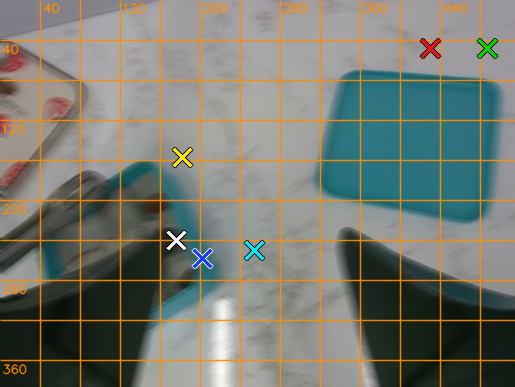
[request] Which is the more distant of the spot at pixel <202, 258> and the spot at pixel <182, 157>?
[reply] the spot at pixel <182, 157>
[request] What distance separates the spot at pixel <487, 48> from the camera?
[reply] ~40.4 cm
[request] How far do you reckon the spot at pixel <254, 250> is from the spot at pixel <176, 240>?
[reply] ~10.1 cm
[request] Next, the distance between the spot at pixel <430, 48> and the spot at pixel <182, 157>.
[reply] ~37.7 cm
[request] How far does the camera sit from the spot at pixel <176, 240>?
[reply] ~40.3 cm
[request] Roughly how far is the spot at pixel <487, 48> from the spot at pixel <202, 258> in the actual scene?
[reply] ~44.8 cm
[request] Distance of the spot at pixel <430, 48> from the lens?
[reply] ~42.4 cm
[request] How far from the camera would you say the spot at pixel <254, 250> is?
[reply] ~38.8 cm
